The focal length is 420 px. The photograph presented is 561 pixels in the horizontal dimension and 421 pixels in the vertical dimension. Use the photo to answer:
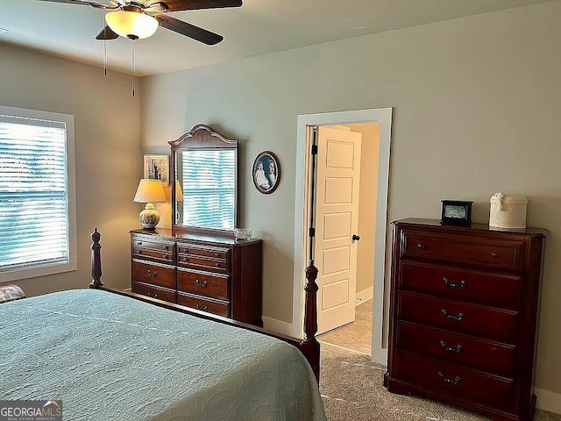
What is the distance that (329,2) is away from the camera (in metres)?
2.72

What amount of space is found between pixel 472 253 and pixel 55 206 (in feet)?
12.7

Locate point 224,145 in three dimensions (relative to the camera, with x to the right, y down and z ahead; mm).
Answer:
(-566, -665, 4258)

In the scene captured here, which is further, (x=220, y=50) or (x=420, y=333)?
(x=220, y=50)

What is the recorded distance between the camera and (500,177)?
9.48 ft

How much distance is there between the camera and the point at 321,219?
4.02 m

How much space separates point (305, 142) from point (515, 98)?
5.45 ft

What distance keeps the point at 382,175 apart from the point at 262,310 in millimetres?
1810

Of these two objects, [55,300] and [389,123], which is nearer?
[55,300]

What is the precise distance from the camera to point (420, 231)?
281cm

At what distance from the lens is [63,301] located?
8.34ft

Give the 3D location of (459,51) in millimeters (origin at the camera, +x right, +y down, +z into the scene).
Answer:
(1282, -1138, 2992)

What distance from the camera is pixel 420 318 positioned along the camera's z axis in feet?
9.39

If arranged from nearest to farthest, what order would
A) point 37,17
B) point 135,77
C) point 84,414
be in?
1. point 84,414
2. point 37,17
3. point 135,77

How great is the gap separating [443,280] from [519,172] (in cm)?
90

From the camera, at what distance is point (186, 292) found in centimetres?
414

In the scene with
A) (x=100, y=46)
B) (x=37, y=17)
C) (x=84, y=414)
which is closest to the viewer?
(x=84, y=414)

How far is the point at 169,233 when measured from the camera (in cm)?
447

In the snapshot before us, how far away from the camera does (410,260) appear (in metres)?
2.87

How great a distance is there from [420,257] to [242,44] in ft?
7.61

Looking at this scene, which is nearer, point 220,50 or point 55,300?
point 55,300

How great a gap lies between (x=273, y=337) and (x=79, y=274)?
10.4 feet

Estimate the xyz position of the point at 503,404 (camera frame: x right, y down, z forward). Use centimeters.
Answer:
(139, 121, 260)
